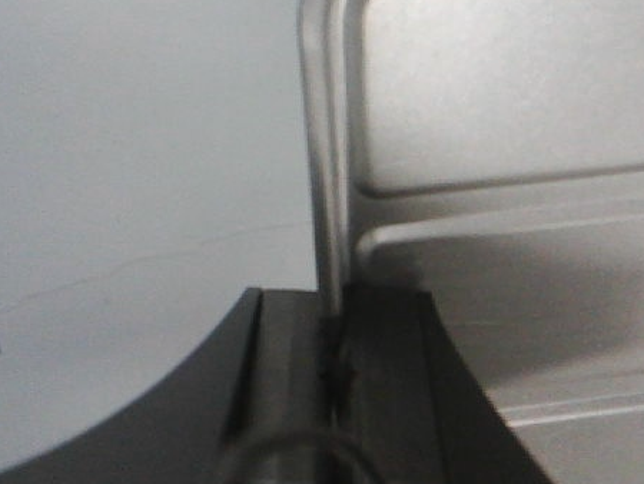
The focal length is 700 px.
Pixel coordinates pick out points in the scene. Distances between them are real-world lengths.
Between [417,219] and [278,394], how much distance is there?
38 mm

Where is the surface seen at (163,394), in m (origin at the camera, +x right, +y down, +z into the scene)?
(-0.018, 0.017, 0.082)

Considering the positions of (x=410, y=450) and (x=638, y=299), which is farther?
(x=638, y=299)

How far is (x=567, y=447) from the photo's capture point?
0.14 m

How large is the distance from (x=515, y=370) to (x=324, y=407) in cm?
5.5

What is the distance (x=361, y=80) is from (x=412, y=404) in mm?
49

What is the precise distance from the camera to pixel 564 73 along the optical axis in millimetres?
110

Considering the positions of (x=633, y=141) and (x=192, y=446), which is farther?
(x=633, y=141)

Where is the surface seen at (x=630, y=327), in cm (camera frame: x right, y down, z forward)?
(5.6, 1.5, 13.0)

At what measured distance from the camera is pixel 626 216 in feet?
0.39

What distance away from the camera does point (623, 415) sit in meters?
0.14

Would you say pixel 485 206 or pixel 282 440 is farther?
pixel 485 206

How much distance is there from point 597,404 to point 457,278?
0.143 ft

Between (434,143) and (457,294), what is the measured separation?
2.7 centimetres

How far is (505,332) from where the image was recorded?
12.8 centimetres

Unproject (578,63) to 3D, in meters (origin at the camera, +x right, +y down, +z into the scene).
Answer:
(0.040, -0.028, 0.110)

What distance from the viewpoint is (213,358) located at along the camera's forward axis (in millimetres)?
92

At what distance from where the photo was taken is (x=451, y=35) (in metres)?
0.10

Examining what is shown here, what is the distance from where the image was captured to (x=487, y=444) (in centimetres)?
7.8

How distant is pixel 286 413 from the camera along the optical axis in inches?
3.49
